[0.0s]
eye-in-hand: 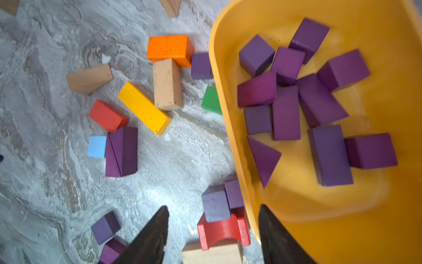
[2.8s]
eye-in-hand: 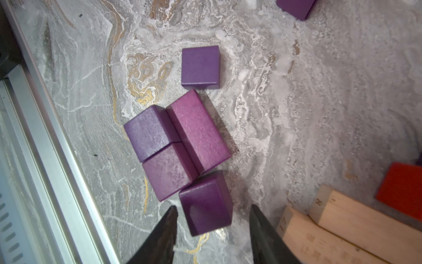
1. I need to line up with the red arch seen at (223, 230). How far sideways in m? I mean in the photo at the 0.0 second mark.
right 0.014 m
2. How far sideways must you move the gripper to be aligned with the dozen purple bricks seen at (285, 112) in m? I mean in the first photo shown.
right 0.084 m
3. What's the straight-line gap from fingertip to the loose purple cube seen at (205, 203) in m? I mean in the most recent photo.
0.007 m
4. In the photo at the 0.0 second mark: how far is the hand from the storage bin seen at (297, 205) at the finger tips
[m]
0.134 m
